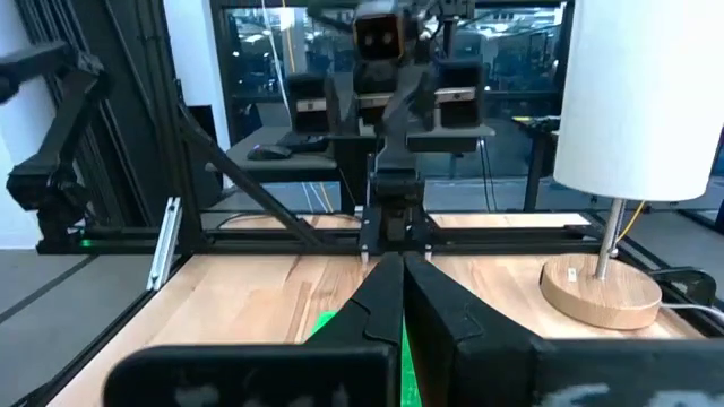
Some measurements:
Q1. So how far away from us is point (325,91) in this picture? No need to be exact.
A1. The depth is 35cm.

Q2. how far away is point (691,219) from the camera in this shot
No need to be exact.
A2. Approximately 287cm.

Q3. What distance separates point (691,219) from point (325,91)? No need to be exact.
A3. Around 363cm.

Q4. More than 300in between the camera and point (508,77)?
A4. nope

